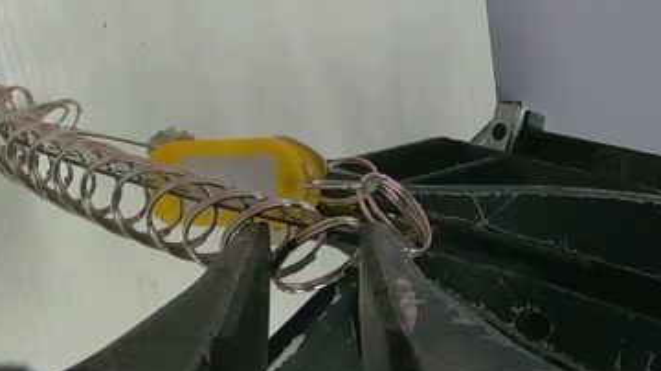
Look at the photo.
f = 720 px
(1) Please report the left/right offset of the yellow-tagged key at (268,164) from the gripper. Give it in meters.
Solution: That's 0.011 m left.
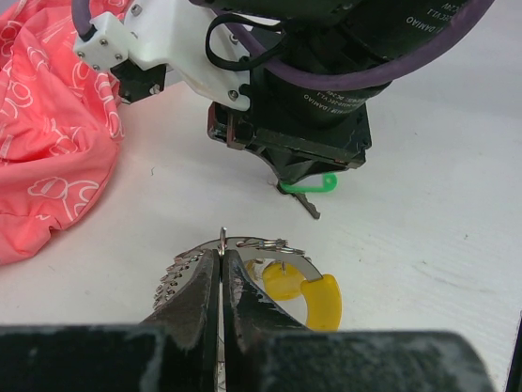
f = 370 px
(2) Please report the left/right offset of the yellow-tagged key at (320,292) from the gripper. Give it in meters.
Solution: That's 0.048 m right.
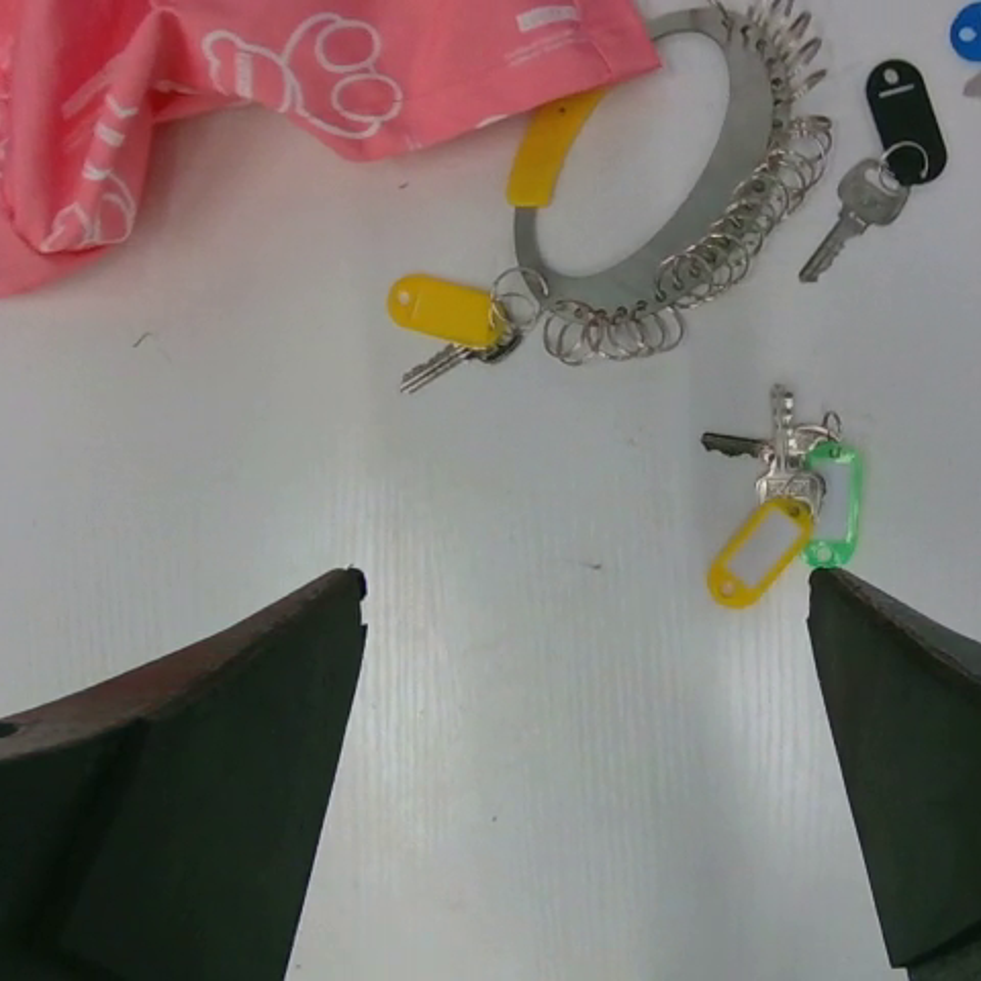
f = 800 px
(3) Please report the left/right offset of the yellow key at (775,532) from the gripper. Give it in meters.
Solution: That's 0.070 m right.
